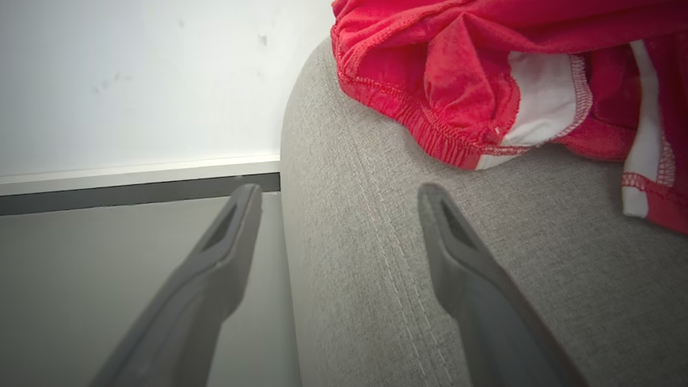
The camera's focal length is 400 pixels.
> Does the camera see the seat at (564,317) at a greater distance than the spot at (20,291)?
Nope
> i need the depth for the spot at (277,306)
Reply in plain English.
I'd estimate 0.486m.
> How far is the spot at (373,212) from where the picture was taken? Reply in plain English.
Its depth is about 0.188m.
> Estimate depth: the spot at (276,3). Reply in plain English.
I'd estimate 0.433m.
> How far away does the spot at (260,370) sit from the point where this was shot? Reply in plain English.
It's about 0.432m away.
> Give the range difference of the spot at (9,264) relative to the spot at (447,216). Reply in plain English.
It's 0.407m deeper.
